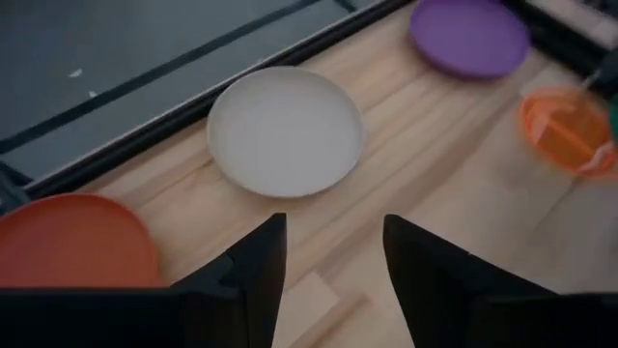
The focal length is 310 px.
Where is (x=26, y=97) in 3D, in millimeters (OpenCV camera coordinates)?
(-1375, -388, 1495)

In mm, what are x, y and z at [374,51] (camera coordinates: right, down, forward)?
(100, -200, 497)

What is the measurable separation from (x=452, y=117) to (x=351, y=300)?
29.4 cm

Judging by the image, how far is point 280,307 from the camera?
0.321m

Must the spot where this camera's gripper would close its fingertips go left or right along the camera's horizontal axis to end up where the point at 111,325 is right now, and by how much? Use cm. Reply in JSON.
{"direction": "left", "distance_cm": 3.3}

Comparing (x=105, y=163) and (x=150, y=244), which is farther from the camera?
(x=105, y=163)

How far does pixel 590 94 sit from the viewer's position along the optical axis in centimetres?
47.8

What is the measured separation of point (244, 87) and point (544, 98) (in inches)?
17.73

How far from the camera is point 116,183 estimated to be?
0.368m

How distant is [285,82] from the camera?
45.5cm

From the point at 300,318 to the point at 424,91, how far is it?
35.8 cm

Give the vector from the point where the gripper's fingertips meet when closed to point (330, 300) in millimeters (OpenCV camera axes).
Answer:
(10, 109, 218)

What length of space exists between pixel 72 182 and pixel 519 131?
585mm

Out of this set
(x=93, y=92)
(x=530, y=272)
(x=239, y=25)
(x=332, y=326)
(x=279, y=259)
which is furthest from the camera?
(x=239, y=25)

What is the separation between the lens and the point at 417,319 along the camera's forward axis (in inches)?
3.17

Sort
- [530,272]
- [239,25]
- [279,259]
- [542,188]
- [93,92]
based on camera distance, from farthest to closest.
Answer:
[239,25]
[93,92]
[542,188]
[530,272]
[279,259]

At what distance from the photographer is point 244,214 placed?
0.363 metres

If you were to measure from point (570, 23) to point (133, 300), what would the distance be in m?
0.732

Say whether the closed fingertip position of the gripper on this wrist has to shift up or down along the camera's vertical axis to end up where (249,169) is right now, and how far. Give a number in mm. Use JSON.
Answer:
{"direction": "up", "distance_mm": 29}

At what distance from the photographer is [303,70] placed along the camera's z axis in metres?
0.461

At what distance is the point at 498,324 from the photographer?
0.052m

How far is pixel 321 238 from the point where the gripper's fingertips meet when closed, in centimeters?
25.2

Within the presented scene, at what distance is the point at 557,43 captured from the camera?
0.513 metres

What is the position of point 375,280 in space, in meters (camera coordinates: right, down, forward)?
(0.069, 0.112, 0.339)

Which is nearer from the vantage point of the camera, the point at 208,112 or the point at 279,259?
the point at 279,259

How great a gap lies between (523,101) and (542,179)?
128 millimetres

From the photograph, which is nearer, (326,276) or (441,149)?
(326,276)
